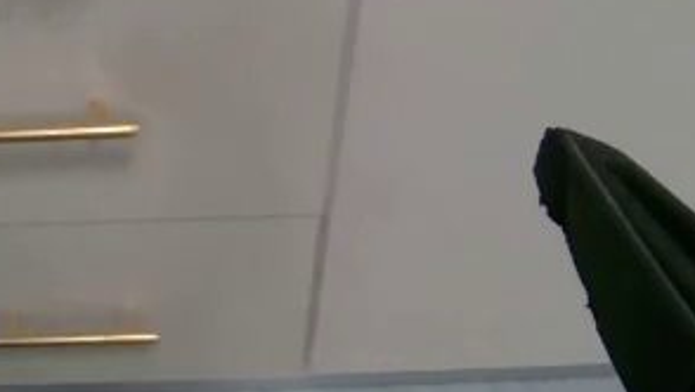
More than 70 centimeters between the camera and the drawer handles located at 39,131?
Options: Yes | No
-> No
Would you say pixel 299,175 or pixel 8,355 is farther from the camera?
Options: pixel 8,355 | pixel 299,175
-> pixel 8,355
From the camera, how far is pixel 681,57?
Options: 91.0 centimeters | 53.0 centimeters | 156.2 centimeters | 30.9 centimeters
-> 53.0 centimeters
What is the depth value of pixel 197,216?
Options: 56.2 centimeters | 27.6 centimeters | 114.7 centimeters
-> 56.2 centimeters
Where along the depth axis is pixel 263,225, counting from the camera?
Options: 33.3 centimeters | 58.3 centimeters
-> 58.3 centimeters
